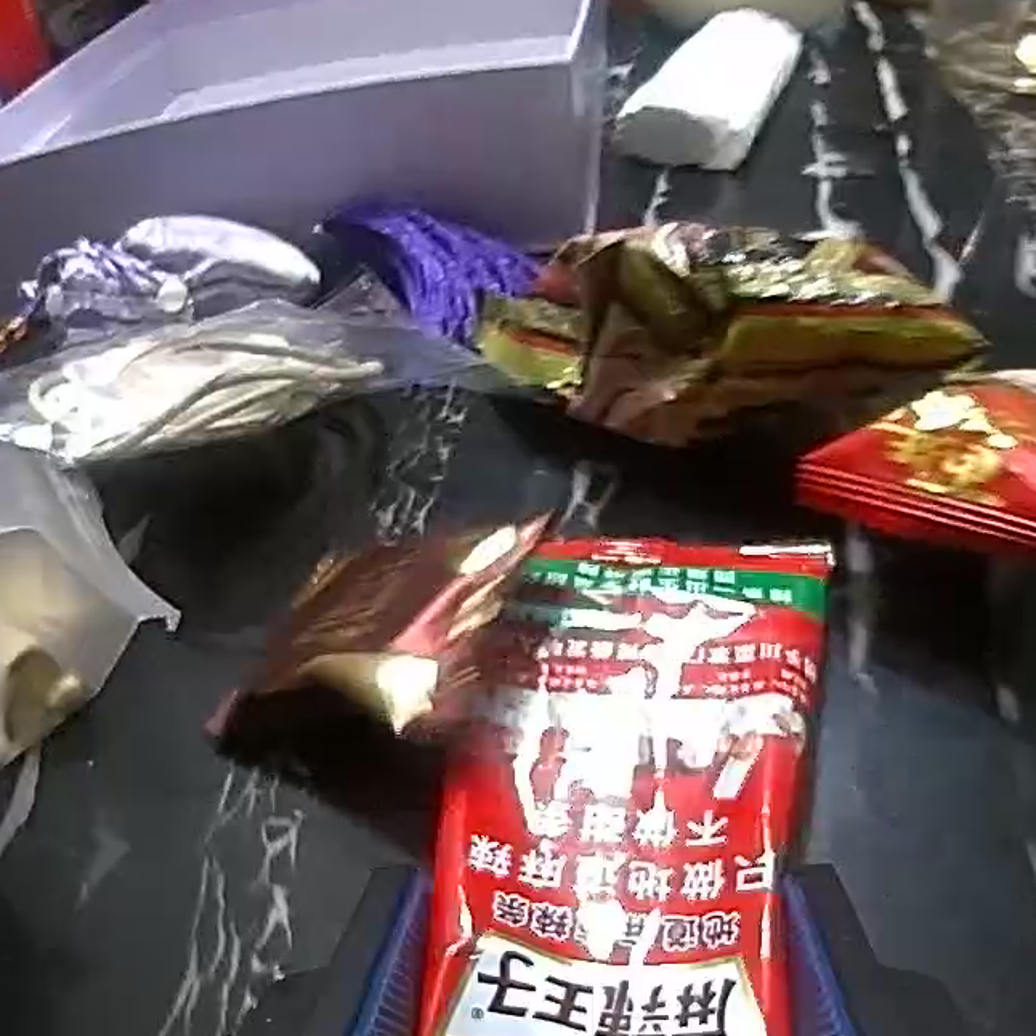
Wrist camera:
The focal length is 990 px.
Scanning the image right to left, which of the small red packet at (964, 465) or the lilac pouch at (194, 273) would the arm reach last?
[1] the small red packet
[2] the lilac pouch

2

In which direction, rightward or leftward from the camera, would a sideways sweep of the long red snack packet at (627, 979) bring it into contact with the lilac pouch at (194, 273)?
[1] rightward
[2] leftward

2

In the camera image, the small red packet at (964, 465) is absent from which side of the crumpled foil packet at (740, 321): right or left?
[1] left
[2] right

1

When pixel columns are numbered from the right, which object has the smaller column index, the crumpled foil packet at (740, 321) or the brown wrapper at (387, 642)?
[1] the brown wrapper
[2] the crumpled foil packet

2

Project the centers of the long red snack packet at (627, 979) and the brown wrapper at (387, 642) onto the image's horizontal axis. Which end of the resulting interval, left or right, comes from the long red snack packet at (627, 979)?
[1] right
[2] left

1

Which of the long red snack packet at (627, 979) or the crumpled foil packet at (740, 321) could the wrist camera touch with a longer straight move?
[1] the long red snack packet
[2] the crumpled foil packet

2

